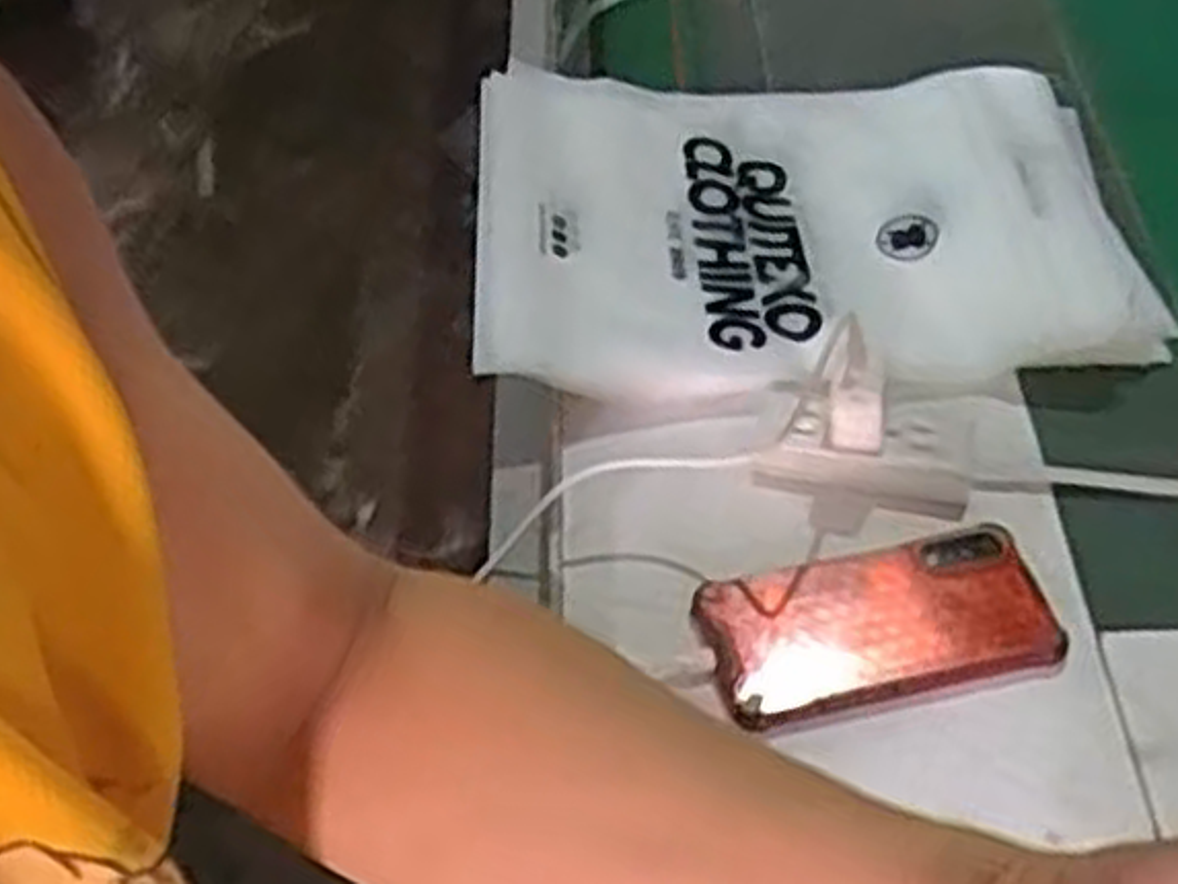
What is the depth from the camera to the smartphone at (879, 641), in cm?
69.0
